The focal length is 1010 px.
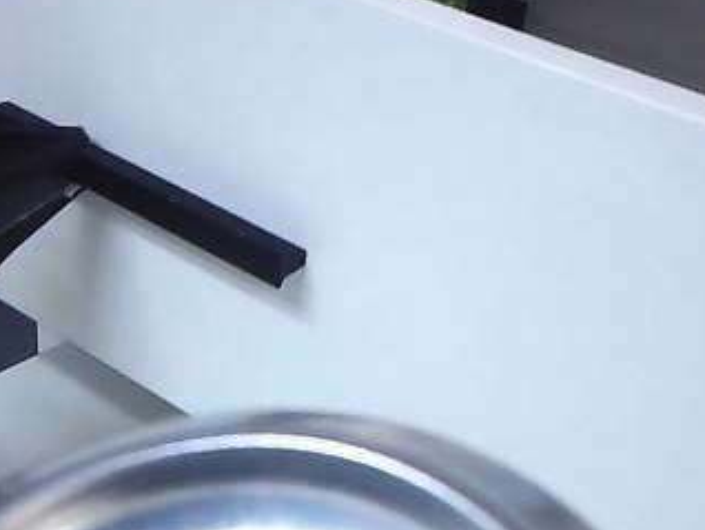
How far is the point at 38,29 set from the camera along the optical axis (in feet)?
1.249

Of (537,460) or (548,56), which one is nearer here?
(548,56)

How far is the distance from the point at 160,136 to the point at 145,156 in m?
0.013

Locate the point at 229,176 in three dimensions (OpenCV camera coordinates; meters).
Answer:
(-0.042, -0.030, 0.349)

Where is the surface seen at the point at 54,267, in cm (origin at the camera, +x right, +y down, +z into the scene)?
(-12.7, 0.1, 43.5)

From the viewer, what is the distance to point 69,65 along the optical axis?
1.243ft

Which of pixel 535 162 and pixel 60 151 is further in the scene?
pixel 60 151

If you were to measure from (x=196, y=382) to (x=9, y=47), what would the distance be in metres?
0.147

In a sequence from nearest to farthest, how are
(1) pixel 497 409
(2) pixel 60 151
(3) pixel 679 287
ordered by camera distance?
(3) pixel 679 287
(1) pixel 497 409
(2) pixel 60 151

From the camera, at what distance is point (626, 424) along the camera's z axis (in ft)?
0.961

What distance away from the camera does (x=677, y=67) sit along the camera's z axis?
0.587m

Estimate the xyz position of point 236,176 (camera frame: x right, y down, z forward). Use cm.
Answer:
(-4.0, -3.0, 34.7)

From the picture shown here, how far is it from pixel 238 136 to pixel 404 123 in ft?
0.224

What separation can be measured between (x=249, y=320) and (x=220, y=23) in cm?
10.6

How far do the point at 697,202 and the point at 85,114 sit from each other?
0.230 meters

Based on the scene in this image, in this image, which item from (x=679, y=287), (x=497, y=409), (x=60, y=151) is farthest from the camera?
(x=60, y=151)

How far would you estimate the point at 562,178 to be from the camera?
0.909ft

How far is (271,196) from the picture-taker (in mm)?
340

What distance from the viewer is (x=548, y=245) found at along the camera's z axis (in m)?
0.286

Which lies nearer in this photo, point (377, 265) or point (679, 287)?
point (679, 287)

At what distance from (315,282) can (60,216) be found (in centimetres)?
13.4

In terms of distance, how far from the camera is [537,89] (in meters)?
0.272

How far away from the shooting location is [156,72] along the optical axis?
0.353 m
